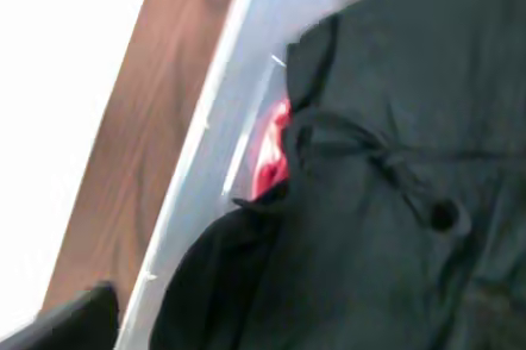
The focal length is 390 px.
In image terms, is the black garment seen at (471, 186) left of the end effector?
No
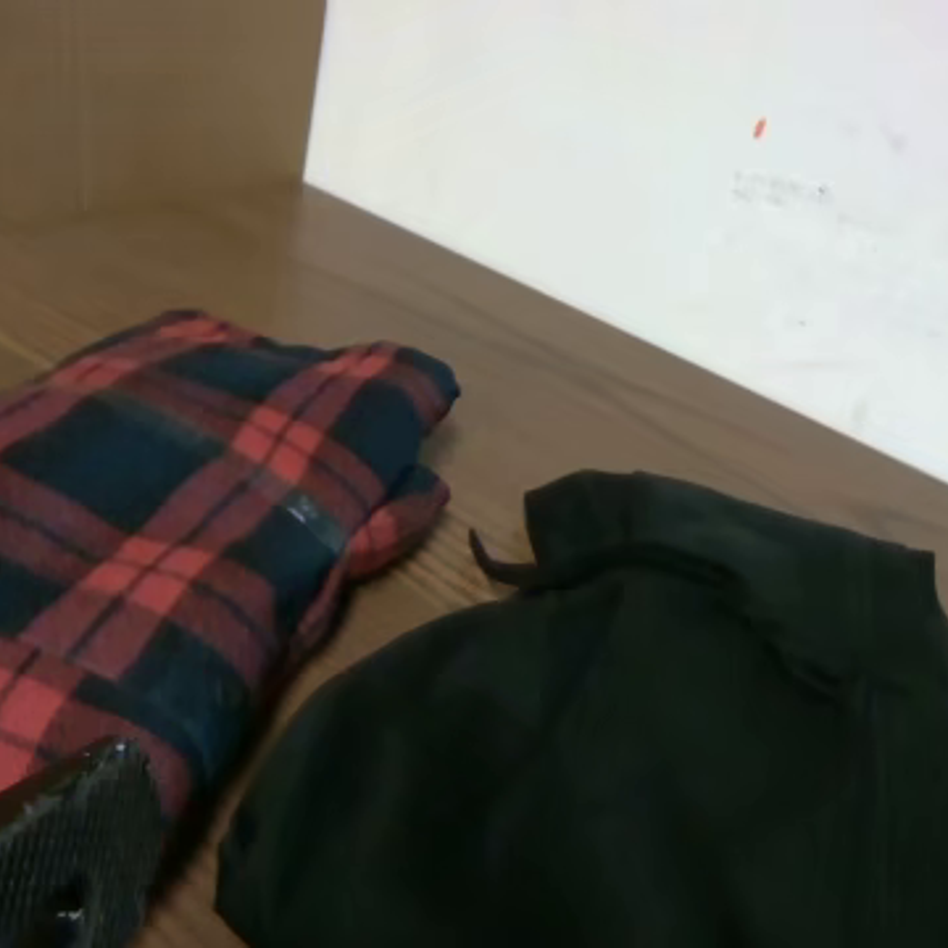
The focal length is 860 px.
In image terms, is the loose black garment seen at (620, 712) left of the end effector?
No
